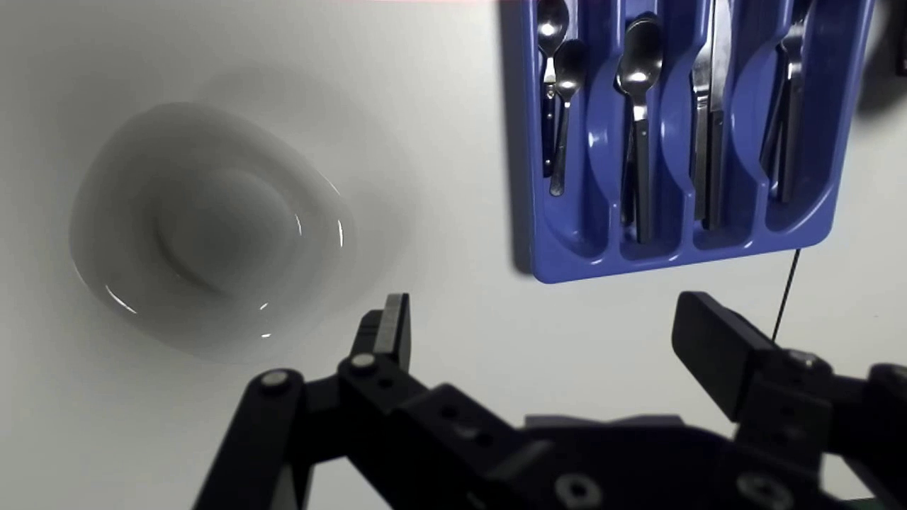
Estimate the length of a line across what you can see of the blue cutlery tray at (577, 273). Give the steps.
Actual span ≈ 29.6 cm
Edge pixels: (507, 142), (847, 142)
Span in pixels = 847 - 507 = 340 px
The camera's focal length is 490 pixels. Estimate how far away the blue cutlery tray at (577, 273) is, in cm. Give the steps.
Depth = focal length · actual span / span in pixels = 490 · 29.6 / 340 = 42.7 cm
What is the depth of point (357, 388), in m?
0.11
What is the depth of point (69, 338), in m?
0.45
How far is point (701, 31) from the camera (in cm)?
37.7
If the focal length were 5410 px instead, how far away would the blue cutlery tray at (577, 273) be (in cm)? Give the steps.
Depth = focal length · actual span / span in pixels = 5410 · 29.6 / 340 = 471.0 cm
